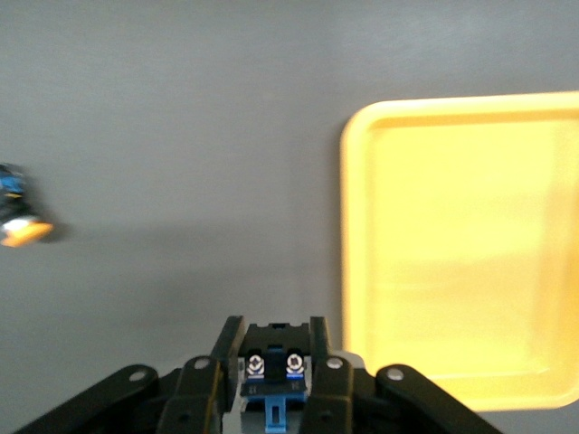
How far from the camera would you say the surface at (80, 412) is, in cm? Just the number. 9.2
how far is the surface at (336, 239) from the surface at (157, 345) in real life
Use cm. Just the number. 23.9
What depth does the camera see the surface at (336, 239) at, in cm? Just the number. 36.7
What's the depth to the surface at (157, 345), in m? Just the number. 0.401
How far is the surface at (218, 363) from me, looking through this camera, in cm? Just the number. 11.9
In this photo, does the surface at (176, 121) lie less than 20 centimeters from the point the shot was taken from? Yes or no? no
